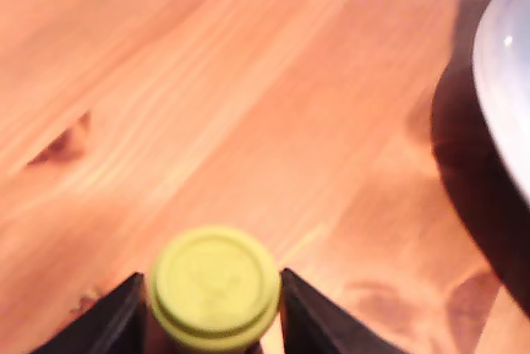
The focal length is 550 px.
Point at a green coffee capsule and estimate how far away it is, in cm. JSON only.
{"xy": [214, 294], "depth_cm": 12.5}
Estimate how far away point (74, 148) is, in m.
0.190
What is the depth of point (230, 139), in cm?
19.3
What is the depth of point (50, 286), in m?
0.157
